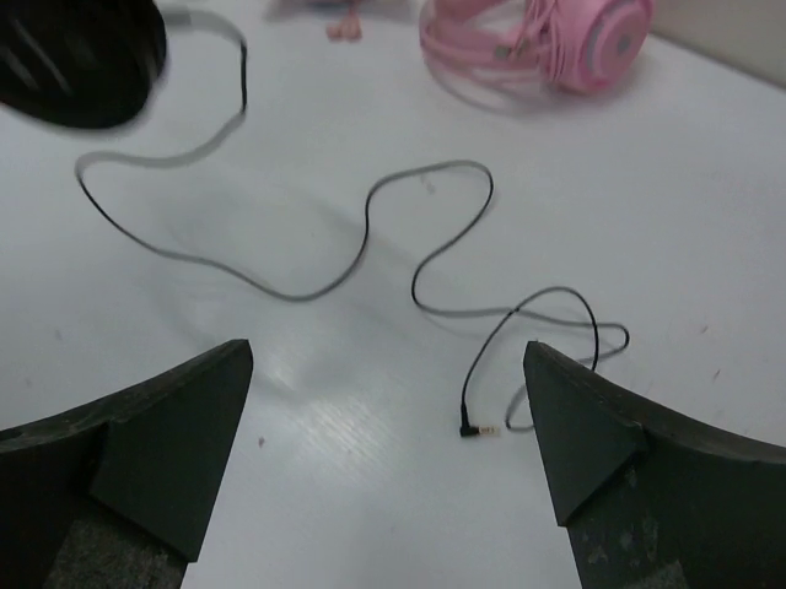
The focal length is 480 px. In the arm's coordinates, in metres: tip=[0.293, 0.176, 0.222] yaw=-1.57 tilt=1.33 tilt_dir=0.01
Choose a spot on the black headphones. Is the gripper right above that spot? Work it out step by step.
Black headphones: pixel (82, 61)
Where the gripper would land: (403, 454)
Offset right in the image ~ -0.103 m
Offset up in the image ~ 0.092 m
Image right, in the arm's axes = (cos(yaw), sin(yaw)) = (cos(-1.57), sin(-1.57)) = (0.001, -1.000)
Image up, in the arm's axes = (-sin(yaw), cos(yaw)) = (1.000, 0.001)
Move = offset right * image right + offset up * image up = -0.103 * (0.001, -1.000) + 0.092 * (1.000, 0.001) = (0.092, 0.103) m
Goal = tip + move = (0.293, 0.176) + (0.092, 0.103) = (0.385, 0.279) m
Distance to move = sqrt(0.092**2 + 0.103**2) = 0.138 m
Lined up (within 0.02 m)? 0.138 >= 0.02, so no
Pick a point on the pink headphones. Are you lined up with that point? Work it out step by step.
Pink headphones: pixel (577, 46)
Where the gripper would land: (403, 454)
Offset right in the image ~ 0.154 m
Offset up in the image ~ 0.337 m
Image right, in the arm's axes = (cos(yaw), sin(yaw)) = (cos(-1.57), sin(-1.57)) = (0.001, -1.000)
Image up, in the arm's axes = (-sin(yaw), cos(yaw)) = (1.000, 0.001)
Move = offset right * image right + offset up * image up = 0.154 * (0.001, -1.000) + 0.337 * (1.000, 0.001) = (0.337, -0.154) m
Goal = tip + move = (0.293, 0.176) + (0.337, -0.154) = (0.630, 0.022) m
Distance to move = sqrt(0.337**2 + (-0.154)**2) = 0.371 m
Lined up (within 0.02 m)? 0.371 >= 0.02, so no
